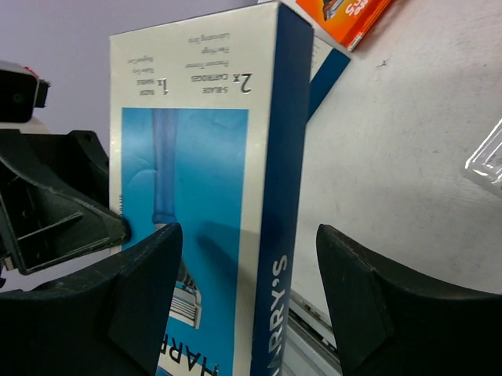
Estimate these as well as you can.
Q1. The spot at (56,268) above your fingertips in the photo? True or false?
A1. false

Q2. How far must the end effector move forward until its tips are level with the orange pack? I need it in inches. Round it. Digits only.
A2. 13

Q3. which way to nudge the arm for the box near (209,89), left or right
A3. left

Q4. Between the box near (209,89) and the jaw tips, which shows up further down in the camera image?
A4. the jaw tips

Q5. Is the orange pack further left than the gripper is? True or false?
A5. false

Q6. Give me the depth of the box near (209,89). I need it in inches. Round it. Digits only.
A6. 5

